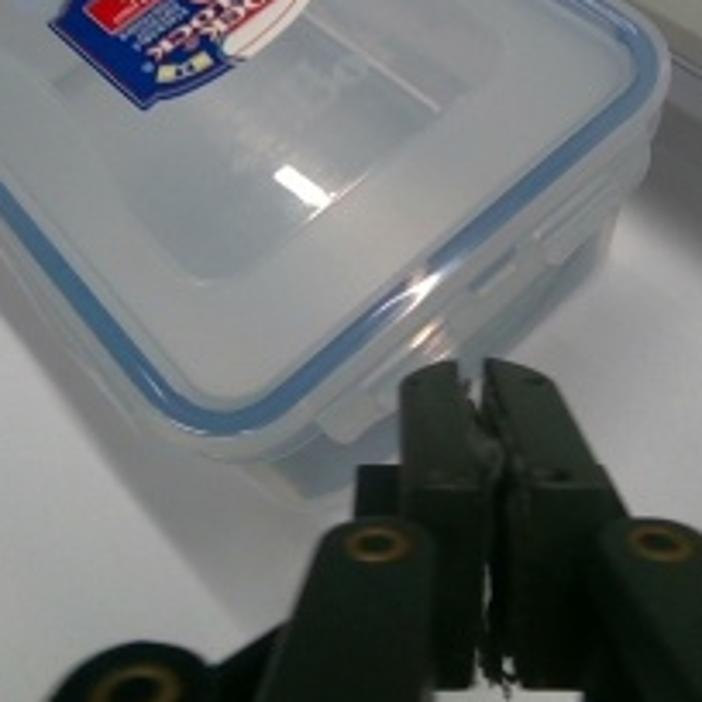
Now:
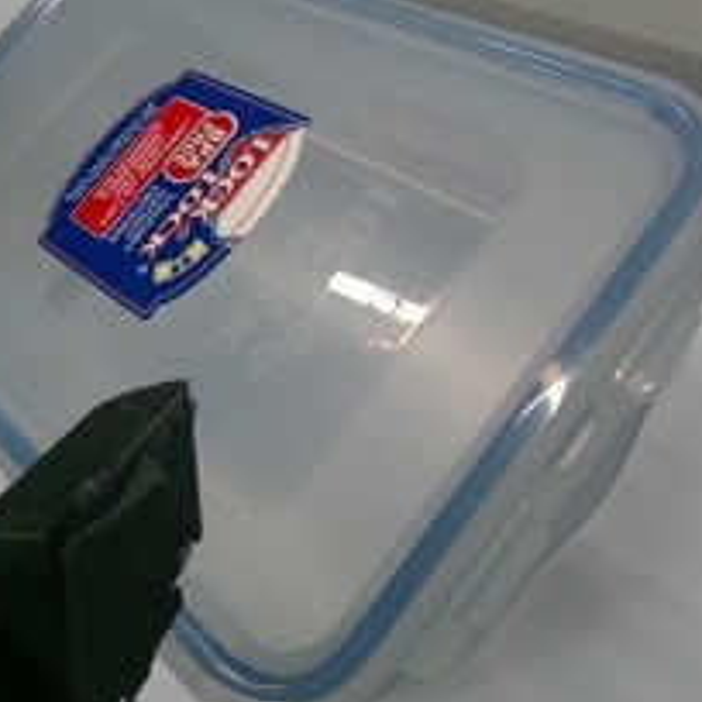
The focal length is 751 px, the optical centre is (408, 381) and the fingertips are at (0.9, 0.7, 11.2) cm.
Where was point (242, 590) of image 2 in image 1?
[185, 342]
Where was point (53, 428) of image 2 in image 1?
[45, 202]
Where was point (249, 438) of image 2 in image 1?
[216, 224]
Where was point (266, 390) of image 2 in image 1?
[238, 188]
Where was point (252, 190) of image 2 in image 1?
[261, 22]
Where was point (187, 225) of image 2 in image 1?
[196, 38]
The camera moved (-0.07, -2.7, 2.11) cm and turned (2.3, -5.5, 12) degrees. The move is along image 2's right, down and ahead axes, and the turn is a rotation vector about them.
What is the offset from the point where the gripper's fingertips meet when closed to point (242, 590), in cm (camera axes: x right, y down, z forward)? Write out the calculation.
Same point in image 1: (185, 342)
Lens distortion: small
With the camera's turn undone = (185, 342) rotated by (-2.3, 5.5, -12) degrees = (261, 411)
Disparity in y = 411 - 590 = -179 px
Pixels from centre = 411 - 381 = 30 px
Depth = (focal length · move down - pixels from centre · move ahead) / disparity = (751 · (-2.7) - 30 · 2.11) / (-179) = (-2027.7 - 63.3) / (-179) = -2091 / (-179) = 11.7 cm
Right of the camera = (x - centre x) · depth / focal length = (242 - 408) · 11.7 / 751 = -2.6 cm
Down from the camera = (y - centre y) · depth / focal length = (590 - 381) · 11.7 / 751 = 3.3 cm
Offset = (right, down, depth) - fingertips = (-2.6, 3.3, 11.7) - (0.9, 0.7, 11.2) = (-3.5, 2.6, 0.5) cm
Is that point where the fingertips would close? no
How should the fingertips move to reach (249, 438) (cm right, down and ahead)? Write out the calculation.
Same point in image 1: (216, 224)
Lens distortion: small
With the camera's turn undone = (216, 224) rotated by (-2.3, 5.5, -12) degrees = (267, 293)
Disparity in y = 293 - 438 = -145 px
Pixels from centre = 293 - 381 = -88 px
Depth = (focal length · move down - pixels from centre · move ahead) / disparity = (751 · (-2.7) - (-88) · 2.11) / (-145) = (-2027.7 - (-185.68)) / (-145) = -1842.02 / (-145) = 12.7 cm
Right of the camera = (x - centre x) · depth / focal length = (249 - 408) · 12.7 / 751 = -2.7 cm
Down from the camera = (y - centre y) · depth / focal length = (438 - 381) · 12.7 / 751 = 1.0 cm
Offset = (right, down, depth) - fingertips = (-2.7, 1.0, 12.7) - (0.9, 0.7, 11.2) = (-3.6, 0.3, 1.5) cm
Is that point where the fingertips would close? maybe
